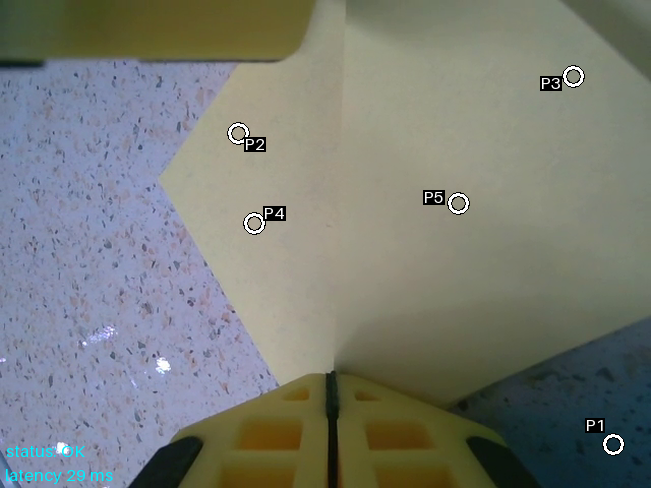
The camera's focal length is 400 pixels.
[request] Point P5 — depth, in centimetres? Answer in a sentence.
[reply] Measured from the camera, point P5 is 7.8 cm away.
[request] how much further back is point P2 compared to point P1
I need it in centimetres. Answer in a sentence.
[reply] Point P2 is more remote from the camera than point P1 by 4.0 cm.
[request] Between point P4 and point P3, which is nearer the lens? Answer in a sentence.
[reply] Of point P3 and point P4, nearest the camera position is point P3.
